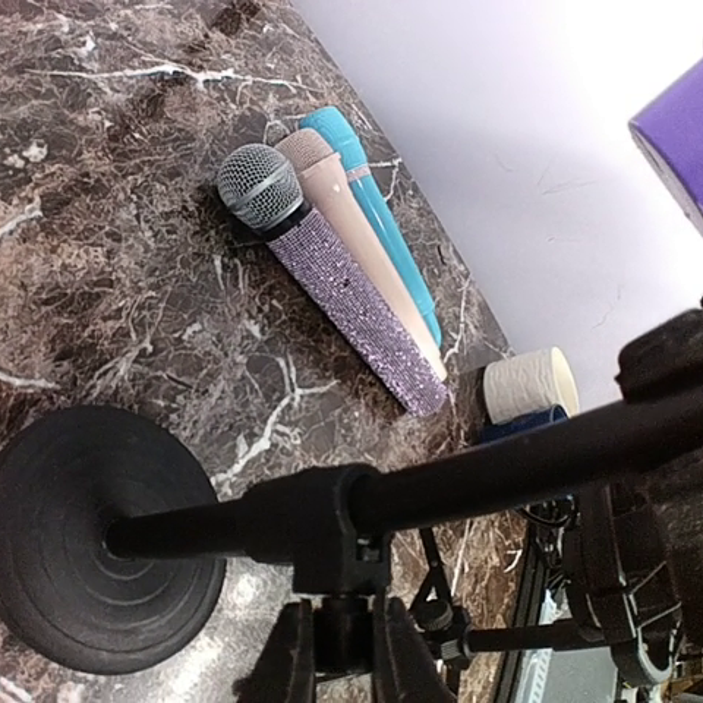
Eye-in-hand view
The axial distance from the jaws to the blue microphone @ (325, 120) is 37.2 centimeters.
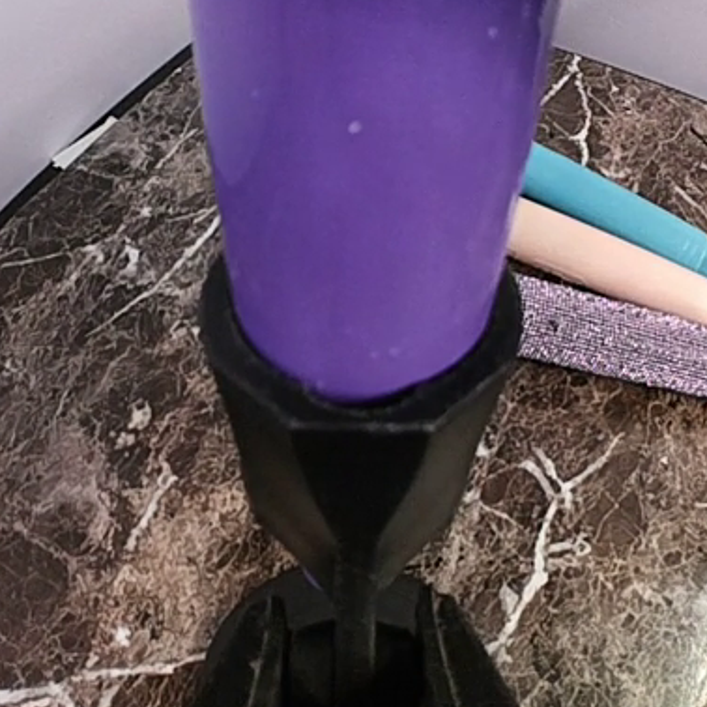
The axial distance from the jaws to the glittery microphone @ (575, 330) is 19.9 centimeters.
